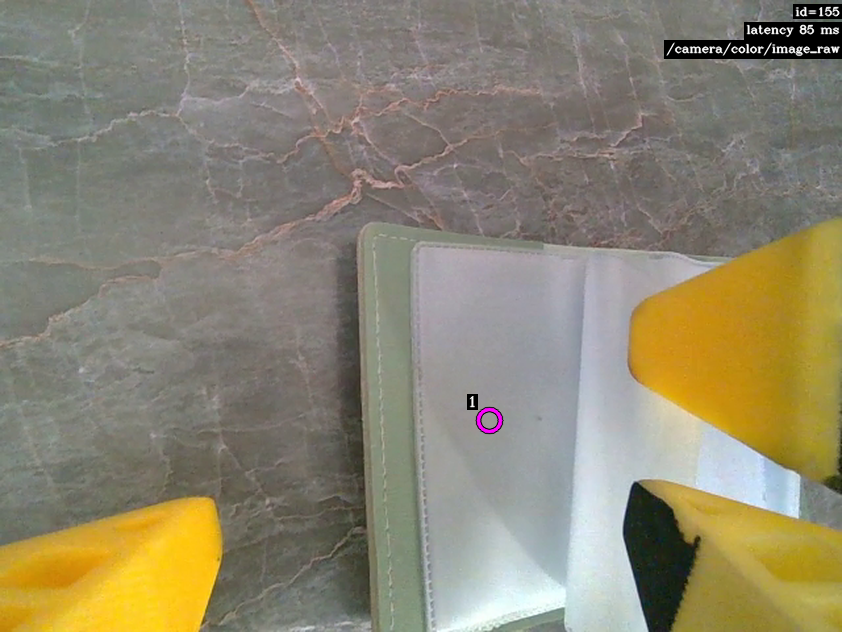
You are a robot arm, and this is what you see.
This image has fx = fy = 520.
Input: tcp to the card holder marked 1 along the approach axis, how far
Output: 0.041 metres.
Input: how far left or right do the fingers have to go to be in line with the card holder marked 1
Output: 0.018 metres to the right.
